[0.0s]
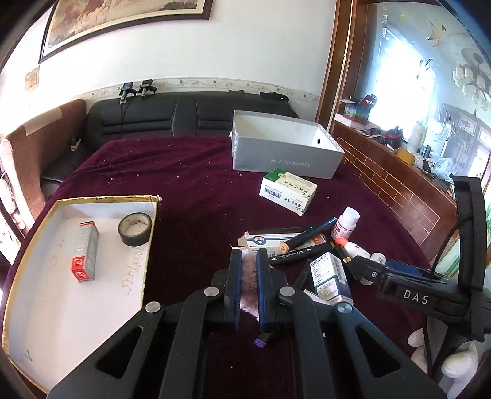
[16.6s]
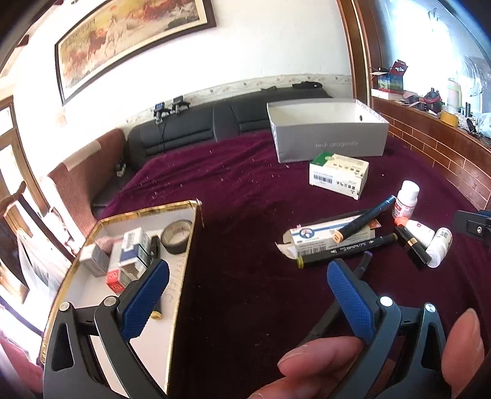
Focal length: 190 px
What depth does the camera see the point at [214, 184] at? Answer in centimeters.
39.8 centimetres.
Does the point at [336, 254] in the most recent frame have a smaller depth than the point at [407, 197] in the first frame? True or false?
True.
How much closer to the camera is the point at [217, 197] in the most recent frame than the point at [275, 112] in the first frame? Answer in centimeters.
104.9 centimetres.
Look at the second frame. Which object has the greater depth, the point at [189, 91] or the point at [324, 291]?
The point at [189, 91].
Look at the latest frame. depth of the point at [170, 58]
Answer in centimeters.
114.1 centimetres.
